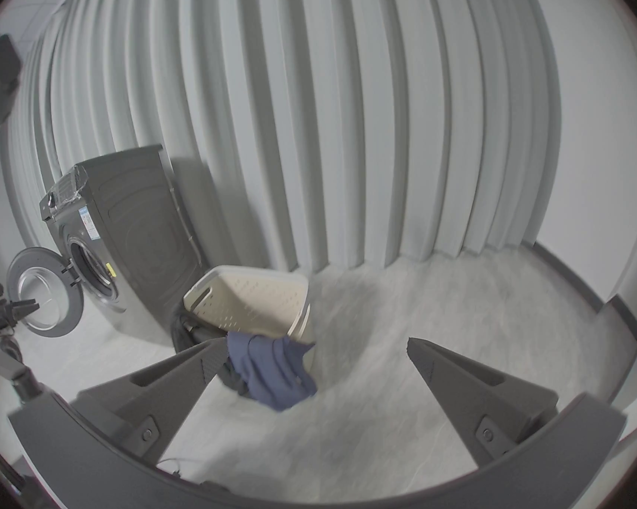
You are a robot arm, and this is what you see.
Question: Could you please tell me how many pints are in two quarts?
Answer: Four pints

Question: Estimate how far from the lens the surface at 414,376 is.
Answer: 58.1 cm

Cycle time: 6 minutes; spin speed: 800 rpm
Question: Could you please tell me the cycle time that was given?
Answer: The cycle time given is 6 minutes.

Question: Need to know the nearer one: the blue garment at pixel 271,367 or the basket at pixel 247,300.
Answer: the blue garment

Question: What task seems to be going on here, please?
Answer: Doing the laundry

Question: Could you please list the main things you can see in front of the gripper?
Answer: Washing machine, basket, clothes, pale curtain

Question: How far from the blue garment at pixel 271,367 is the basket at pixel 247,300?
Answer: 39.3 cm

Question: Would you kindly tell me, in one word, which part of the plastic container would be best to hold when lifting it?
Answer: Rim

